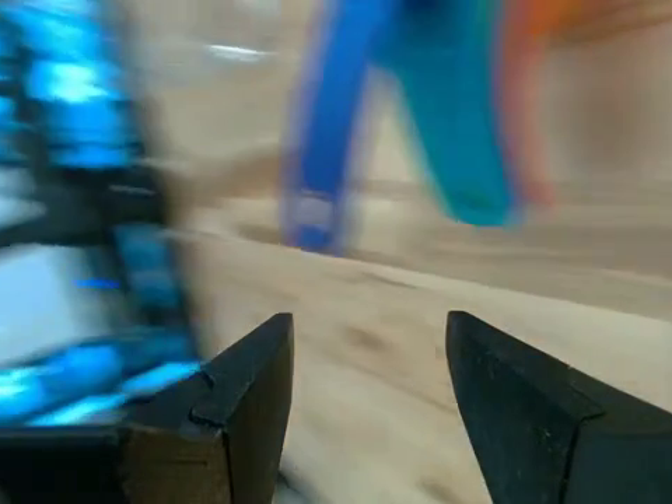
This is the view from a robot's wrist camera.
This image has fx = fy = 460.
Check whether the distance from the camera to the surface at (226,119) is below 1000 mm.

Yep

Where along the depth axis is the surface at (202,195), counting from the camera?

542 mm

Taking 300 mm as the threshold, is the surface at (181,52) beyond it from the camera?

Yep

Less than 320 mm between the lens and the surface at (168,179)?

Nope

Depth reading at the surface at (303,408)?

479 mm

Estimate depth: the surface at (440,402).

293 mm

